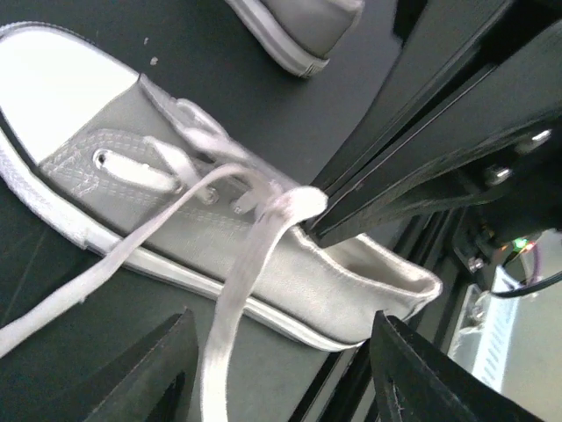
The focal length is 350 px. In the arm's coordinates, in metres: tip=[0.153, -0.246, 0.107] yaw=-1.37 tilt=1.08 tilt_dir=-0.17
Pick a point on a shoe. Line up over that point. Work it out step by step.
Shoe: pixel (299, 31)
Spot straight below the gripper: (169, 363)
Error right in the picture ≈ 0.053 m
Error up in the picture ≈ 0.259 m
Picture right, in the arm's axes = (cos(yaw), sin(yaw)) = (cos(-1.37), sin(-1.37)) = (0.199, -0.980)
Picture up, in the arm's axes = (-sin(yaw), cos(yaw)) = (0.980, 0.199)
Move = error right × picture right + error up × picture up = 0.053 × (0.199, -0.980) + 0.259 × (0.980, 0.199) = (0.264, 0.000) m
Target = tip + move = (0.153, -0.246) + (0.264, 0.000) = (0.417, -0.246) m
Distance to move = √(0.264² + 0.000²) = 0.264 m
Already lined up (within 0.02 m)? 0.264 ≥ 0.02, so no
